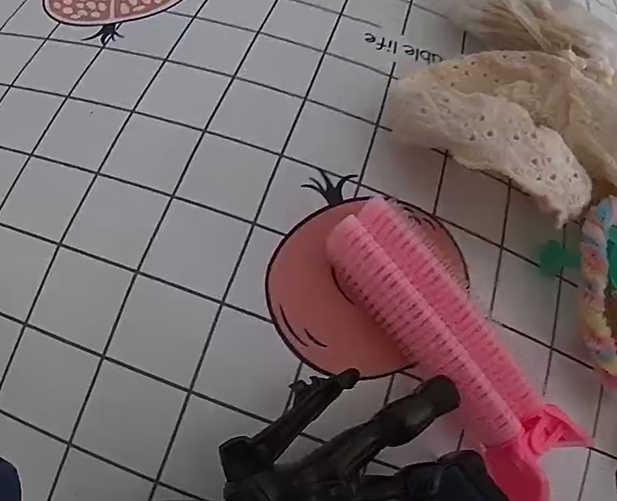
I'd like the distance from the camera to the spot at pixel (x=481, y=58).
Options: 30 cm | 19 cm
Answer: 19 cm
I'd like the distance from the camera to the spot at pixel (x=353, y=130).
Options: 9 cm | 26 cm | 19 cm | 13 cm
Answer: 19 cm
I'd like the distance from the camera to the spot at pixel (x=172, y=37).
Options: 19 cm | 14 cm
Answer: 19 cm
